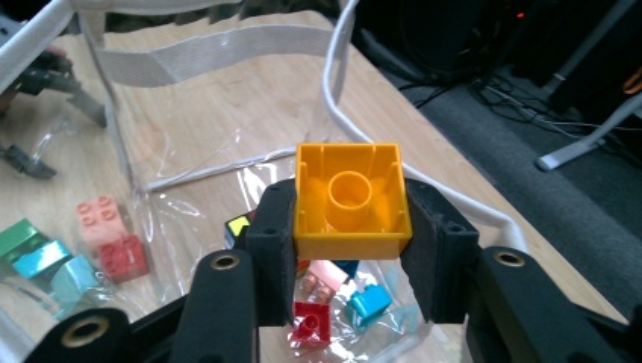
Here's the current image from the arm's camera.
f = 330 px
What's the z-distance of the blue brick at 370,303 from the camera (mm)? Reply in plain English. The range from the camera to the blue brick at 370,303 is 277 mm.
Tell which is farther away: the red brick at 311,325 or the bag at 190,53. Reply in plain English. Checking the red brick at 311,325 against the bag at 190,53, the farther from the camera turns out to be the red brick.
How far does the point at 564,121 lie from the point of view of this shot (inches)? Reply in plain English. The point at 564,121 has a depth from the camera of 69.8 in.
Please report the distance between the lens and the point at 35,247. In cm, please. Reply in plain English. The point at 35,247 appears at a camera distance of 25.8 cm.
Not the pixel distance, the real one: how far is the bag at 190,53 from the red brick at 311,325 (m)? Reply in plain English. Measured point to point, the bag at 190,53 and the red brick at 311,325 are 0.227 m apart.
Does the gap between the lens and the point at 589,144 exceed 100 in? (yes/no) no
